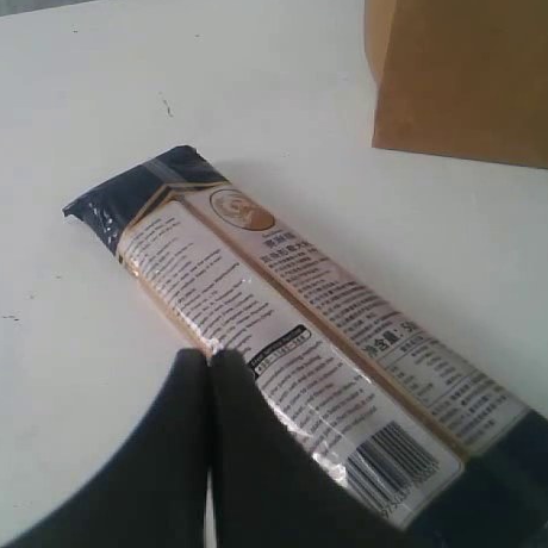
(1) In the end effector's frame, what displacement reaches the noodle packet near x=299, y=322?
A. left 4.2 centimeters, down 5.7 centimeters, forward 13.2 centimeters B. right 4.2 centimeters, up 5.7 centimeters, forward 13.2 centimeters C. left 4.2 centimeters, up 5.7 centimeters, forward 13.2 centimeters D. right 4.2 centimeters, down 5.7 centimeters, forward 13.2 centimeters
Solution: D. right 4.2 centimeters, down 5.7 centimeters, forward 13.2 centimeters
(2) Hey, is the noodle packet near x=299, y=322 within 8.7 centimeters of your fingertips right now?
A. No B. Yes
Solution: A. No
